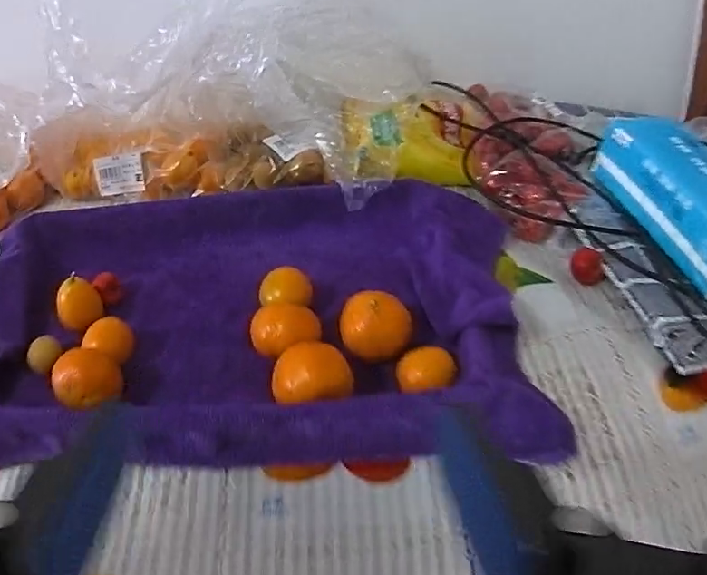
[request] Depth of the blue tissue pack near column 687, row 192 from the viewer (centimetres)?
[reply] ~35.2cm.
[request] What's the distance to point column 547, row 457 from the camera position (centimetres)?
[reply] ~28.5cm.
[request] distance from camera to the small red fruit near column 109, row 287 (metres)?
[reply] ~0.368m.
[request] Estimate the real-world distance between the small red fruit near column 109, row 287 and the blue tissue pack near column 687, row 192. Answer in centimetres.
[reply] ~42.4cm.
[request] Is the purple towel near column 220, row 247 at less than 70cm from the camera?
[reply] Yes.
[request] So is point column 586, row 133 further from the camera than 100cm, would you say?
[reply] No.
